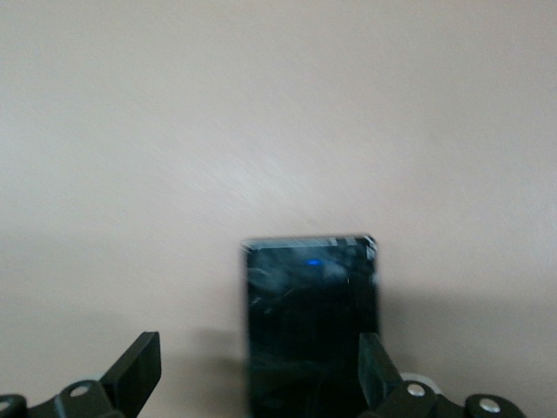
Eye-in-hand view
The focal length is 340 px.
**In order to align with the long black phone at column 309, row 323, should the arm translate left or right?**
right

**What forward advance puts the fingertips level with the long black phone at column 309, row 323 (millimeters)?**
around 22 millimeters

